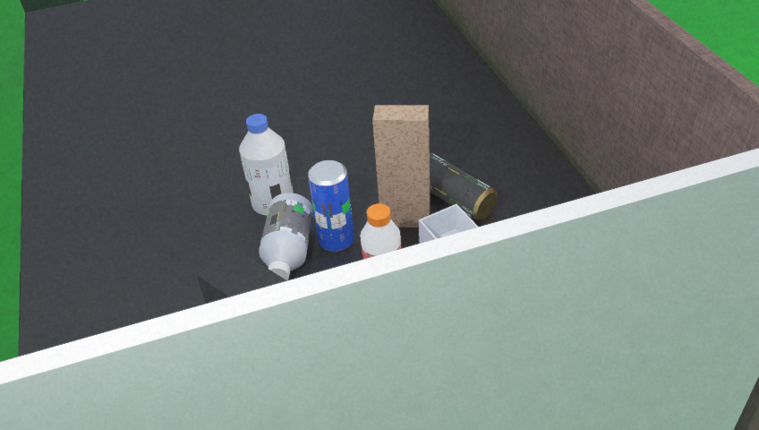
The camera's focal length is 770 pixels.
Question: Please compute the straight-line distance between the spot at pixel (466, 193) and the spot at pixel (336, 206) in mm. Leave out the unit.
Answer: 201

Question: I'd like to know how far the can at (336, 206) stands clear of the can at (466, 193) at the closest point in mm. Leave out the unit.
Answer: 132

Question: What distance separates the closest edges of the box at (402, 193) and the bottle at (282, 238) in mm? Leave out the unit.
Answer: 99

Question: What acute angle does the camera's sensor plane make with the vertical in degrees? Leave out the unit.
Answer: 43

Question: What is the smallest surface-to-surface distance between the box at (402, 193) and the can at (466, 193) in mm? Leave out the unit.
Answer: 20

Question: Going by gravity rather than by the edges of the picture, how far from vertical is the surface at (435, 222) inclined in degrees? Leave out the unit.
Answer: 0

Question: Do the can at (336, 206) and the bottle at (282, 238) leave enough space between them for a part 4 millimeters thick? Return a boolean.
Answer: true

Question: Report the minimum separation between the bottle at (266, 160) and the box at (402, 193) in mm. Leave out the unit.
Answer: 143

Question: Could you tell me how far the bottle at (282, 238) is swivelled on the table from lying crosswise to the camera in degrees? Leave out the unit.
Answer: 87

